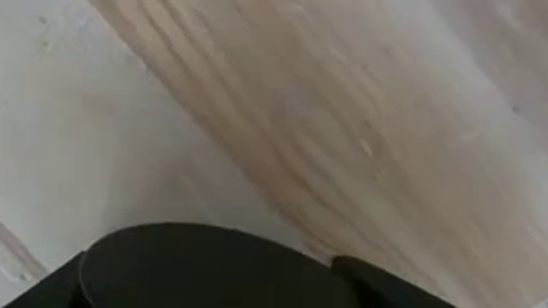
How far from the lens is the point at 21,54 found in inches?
3.90

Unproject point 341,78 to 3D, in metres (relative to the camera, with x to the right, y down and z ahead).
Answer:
(0.011, -0.013, 0.105)

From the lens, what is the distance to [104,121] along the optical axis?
0.338 feet

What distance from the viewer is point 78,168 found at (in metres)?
0.105

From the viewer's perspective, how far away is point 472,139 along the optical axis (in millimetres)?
109

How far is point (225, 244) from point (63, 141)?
0.037 metres

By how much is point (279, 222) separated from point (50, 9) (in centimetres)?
5.8

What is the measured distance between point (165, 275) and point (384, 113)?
1.93 inches

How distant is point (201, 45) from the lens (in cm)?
10.2

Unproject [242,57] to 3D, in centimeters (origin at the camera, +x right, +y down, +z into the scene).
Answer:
(-0.6, -1.7, 10.3)

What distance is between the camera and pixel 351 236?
0.112 m

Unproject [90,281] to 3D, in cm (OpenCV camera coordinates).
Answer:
(-2.8, 2.0, 8.2)

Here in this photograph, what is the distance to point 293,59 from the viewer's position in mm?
103

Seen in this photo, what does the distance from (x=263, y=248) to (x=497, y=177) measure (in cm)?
4.4

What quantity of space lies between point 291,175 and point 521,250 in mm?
45

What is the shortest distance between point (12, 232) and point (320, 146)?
6.3 centimetres

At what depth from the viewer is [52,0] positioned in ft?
0.320

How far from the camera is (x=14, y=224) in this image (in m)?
0.106
